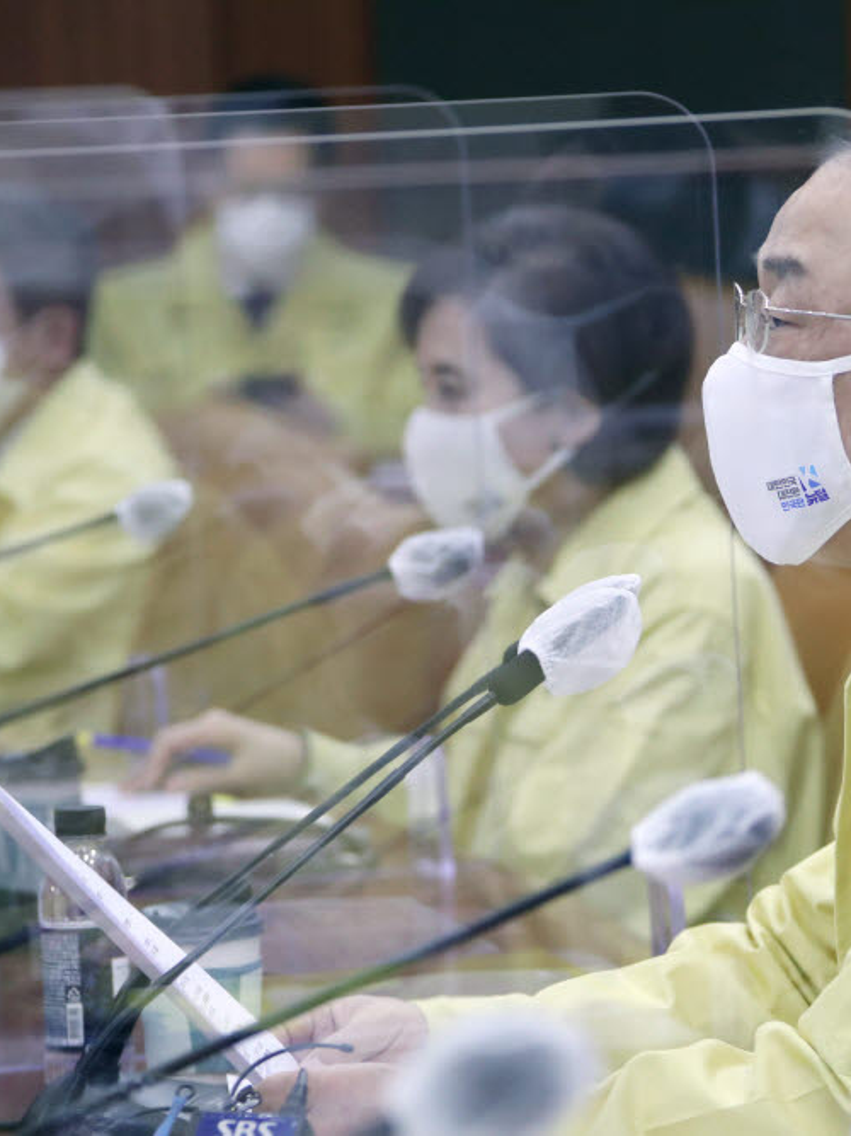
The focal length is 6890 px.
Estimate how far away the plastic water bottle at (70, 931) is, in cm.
402.3
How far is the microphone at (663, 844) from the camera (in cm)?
369.6
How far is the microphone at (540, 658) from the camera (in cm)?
393.7
